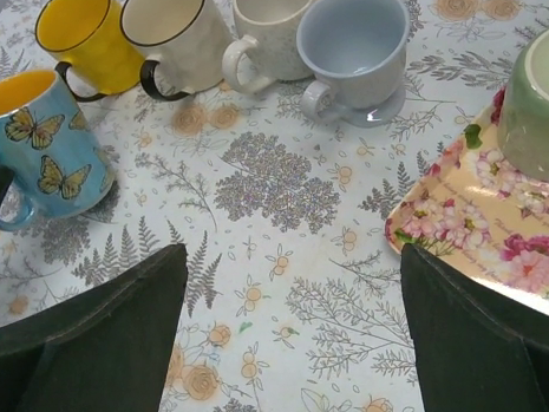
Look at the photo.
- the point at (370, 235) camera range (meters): 0.381
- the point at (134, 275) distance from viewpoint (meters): 0.114
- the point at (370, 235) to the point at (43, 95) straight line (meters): 0.289
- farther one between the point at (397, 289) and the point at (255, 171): point at (255, 171)
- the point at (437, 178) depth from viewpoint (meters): 0.372
